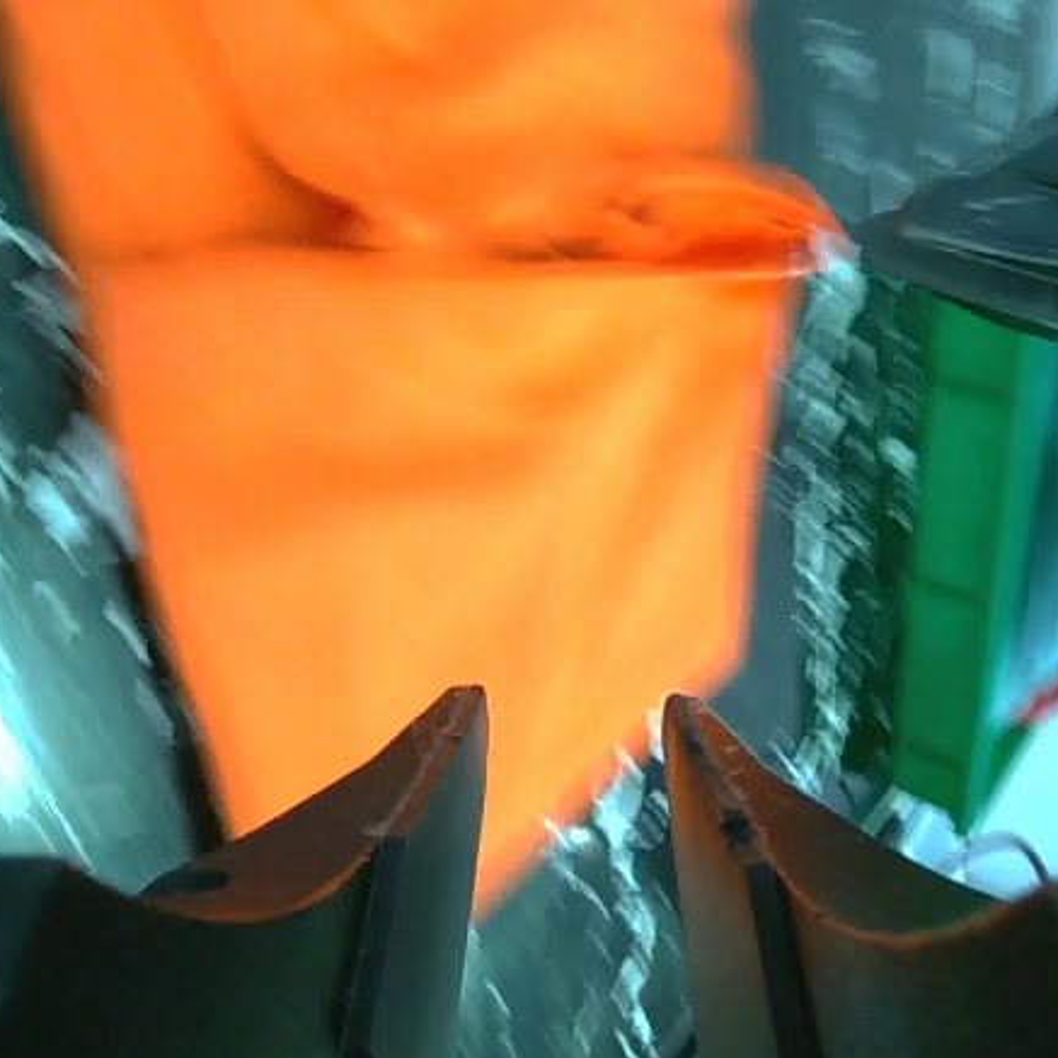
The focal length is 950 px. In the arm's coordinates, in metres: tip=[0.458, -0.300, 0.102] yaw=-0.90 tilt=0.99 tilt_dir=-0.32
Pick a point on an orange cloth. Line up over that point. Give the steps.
Orange cloth: pixel (434, 267)
Going straight down, the gripper lands at: (261, 582)
Offset right in the picture ≈ 0.048 m
Offset up in the picture ≈ 0.060 m
Picture right, in the arm's axes = (cos(yaw), sin(yaw)) = (cos(-0.90), sin(-0.90)) = (0.622, -0.783)
Picture up, in the arm's axes = (-sin(yaw), cos(yaw)) = (0.783, 0.622)
Move = offset right × picture right + offset up × picture up = 0.048 × (0.622, -0.783) + 0.060 × (0.783, 0.622) = (0.077, 0.000) m
New position = tip + move = (0.458, -0.300) + (0.077, 0.000) = (0.535, -0.300) m
Length of the move = √(0.077² + 0.000²) = 0.077 m
Lined up already (within 0.02 m)? 0.077 ≥ 0.02, so no
